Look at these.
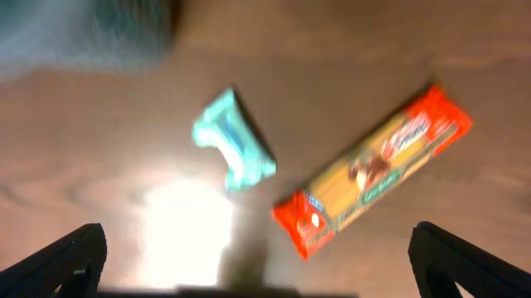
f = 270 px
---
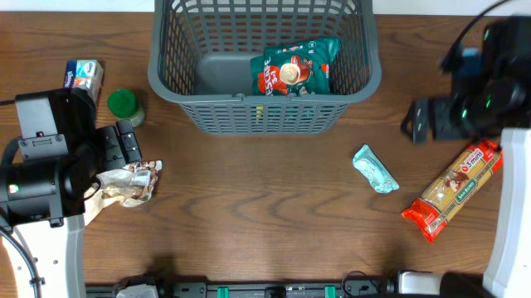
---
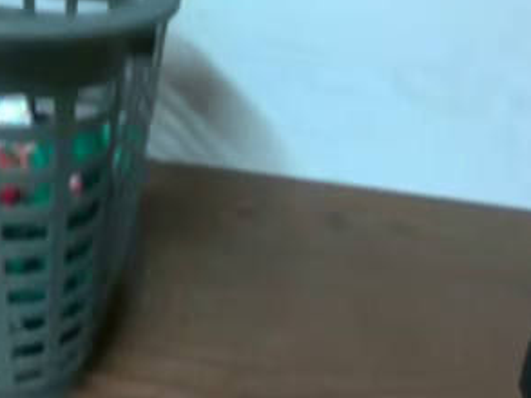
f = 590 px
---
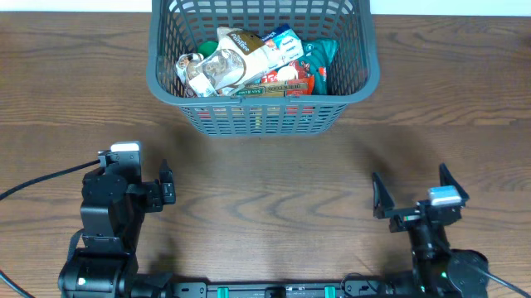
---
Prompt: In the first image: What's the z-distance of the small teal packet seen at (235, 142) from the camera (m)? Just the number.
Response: 0.359

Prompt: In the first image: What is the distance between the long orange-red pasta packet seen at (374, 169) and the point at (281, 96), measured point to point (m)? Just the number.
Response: 0.170

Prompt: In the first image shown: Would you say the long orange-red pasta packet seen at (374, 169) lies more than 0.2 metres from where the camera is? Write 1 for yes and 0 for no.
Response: 1

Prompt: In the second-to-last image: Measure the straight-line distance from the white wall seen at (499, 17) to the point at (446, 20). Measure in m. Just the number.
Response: 0.051

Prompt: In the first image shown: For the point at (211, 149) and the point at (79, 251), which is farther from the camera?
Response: point at (211, 149)

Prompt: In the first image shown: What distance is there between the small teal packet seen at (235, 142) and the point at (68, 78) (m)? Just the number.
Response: 0.261

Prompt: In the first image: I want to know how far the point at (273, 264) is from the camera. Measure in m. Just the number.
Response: 0.433

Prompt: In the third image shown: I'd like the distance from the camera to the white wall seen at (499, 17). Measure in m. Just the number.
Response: 0.612

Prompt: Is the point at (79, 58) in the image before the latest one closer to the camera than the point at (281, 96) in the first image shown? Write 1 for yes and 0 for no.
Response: 1

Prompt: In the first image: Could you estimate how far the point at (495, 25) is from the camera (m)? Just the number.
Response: 0.396

